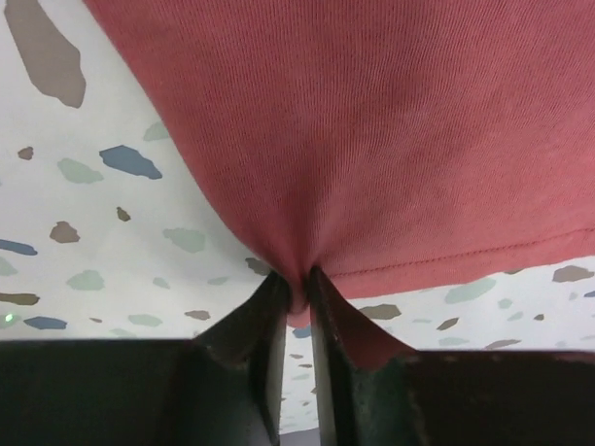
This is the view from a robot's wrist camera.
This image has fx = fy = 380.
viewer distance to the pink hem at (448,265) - 150 mm.
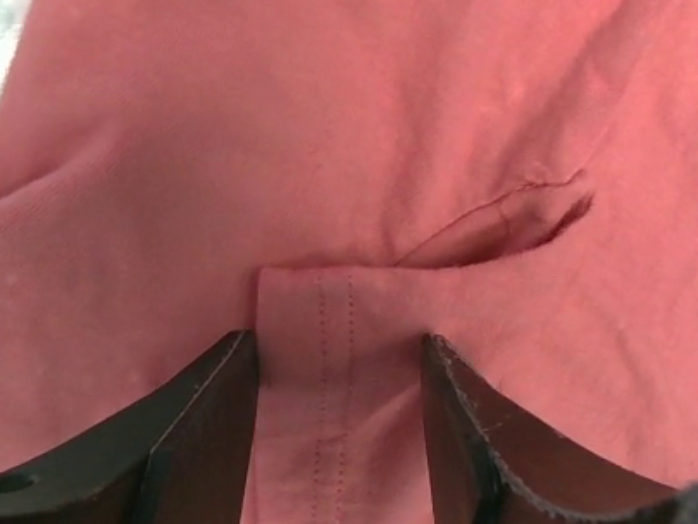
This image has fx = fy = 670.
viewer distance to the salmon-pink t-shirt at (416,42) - 140 mm.
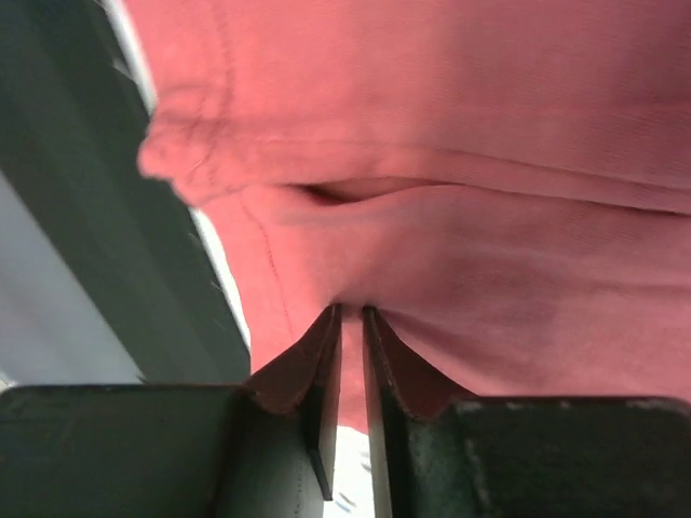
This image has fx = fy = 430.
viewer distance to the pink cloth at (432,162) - 104 mm.
